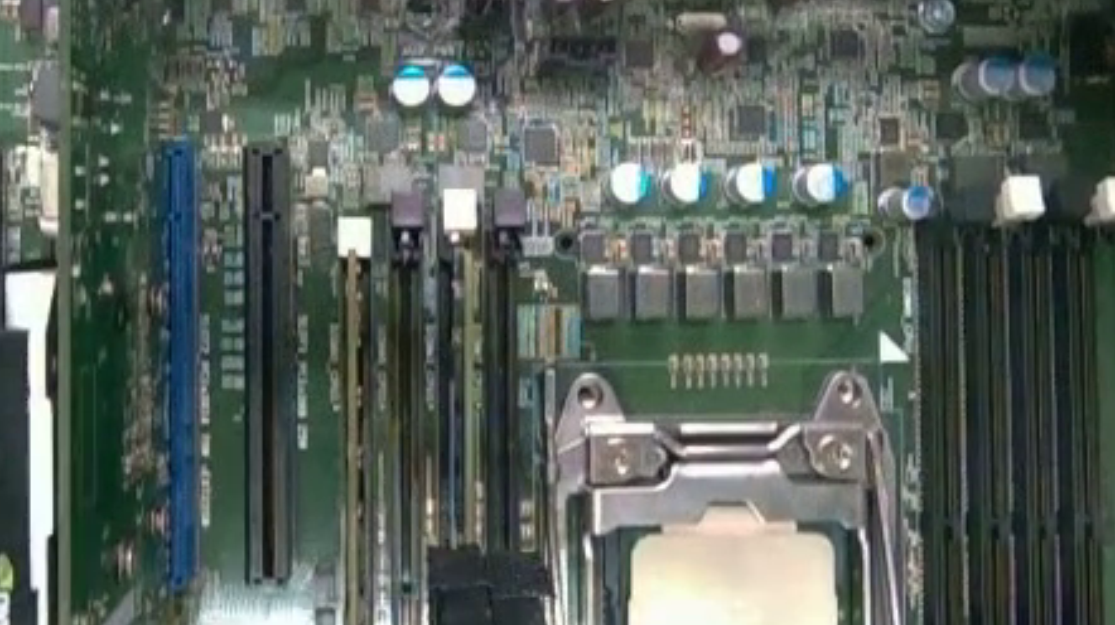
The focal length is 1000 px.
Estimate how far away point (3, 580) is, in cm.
14.1
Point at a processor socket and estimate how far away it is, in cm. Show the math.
Location: (727, 538)
Opposite edges: (551, 544), (901, 544)
Size in pixels = 901 - 551 = 350 px
Real size: about 7.5 cm
Distance from the camera = focal length * real size / size in pixels = 1000 * 7.5 / 350 = 21.4 cm
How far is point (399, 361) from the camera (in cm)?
21.0
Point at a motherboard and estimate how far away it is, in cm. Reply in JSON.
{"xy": [674, 74], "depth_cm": 21.6}
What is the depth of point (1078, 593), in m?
0.211
